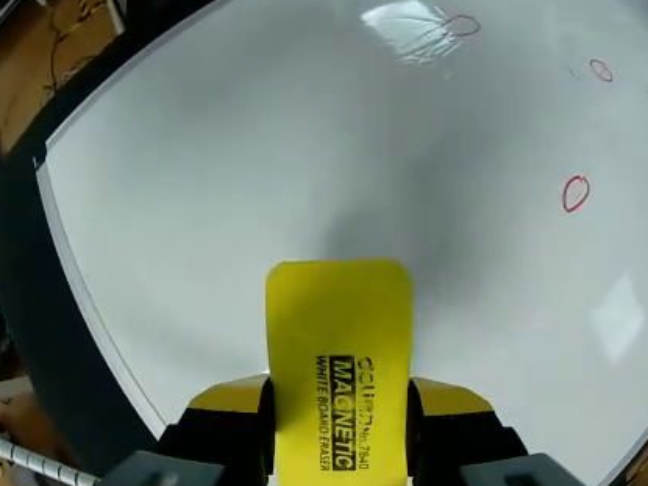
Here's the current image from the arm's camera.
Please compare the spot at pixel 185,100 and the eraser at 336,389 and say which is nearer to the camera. eraser at 336,389
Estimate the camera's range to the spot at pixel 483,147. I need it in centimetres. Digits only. 19.9
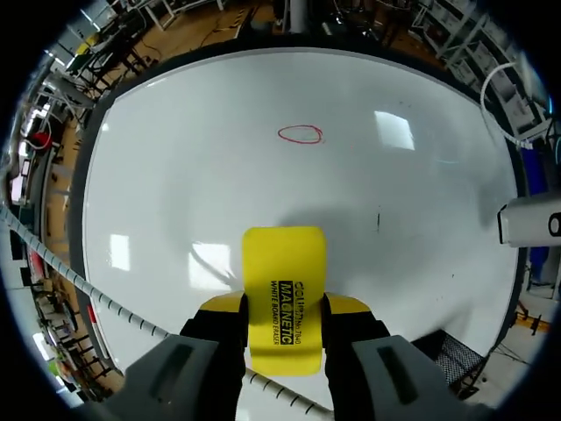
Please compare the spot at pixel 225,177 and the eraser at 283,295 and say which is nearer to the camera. eraser at 283,295
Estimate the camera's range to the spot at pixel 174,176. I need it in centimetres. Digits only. 17.1
